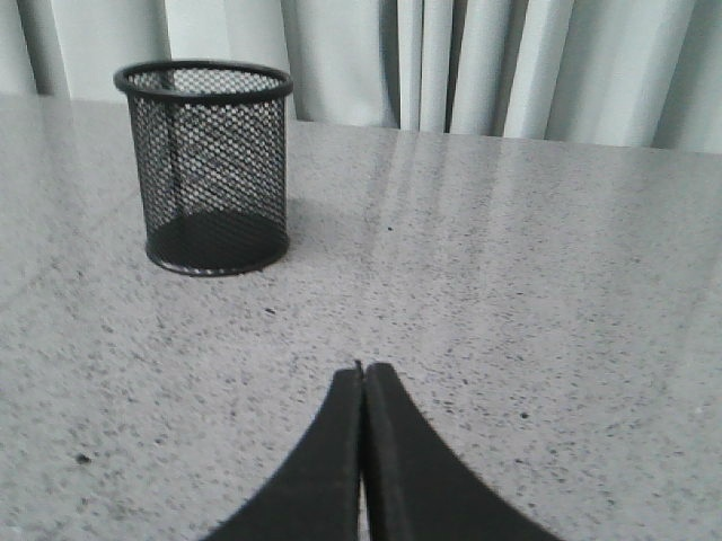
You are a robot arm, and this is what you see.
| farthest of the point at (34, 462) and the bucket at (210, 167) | the bucket at (210, 167) |
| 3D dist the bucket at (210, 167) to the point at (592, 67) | 46.7cm |
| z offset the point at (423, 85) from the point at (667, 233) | 19.4cm |
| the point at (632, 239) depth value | 37.1cm |
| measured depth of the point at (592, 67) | 57.9cm |
